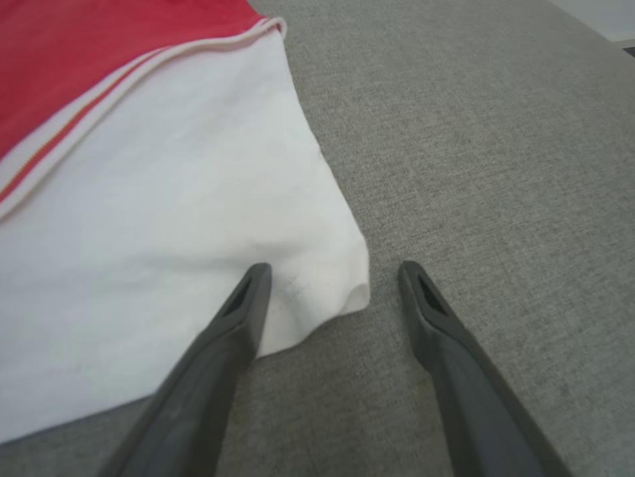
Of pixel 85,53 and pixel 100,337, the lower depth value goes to pixel 100,337.
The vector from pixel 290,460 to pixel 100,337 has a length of 5.6 cm.
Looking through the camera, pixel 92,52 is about 13.3 cm away.
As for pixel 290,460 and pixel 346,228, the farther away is pixel 346,228.
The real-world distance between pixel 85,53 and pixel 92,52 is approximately 0.3 cm.
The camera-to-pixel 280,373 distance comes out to 8.2 cm.
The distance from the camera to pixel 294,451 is 7.3 cm.
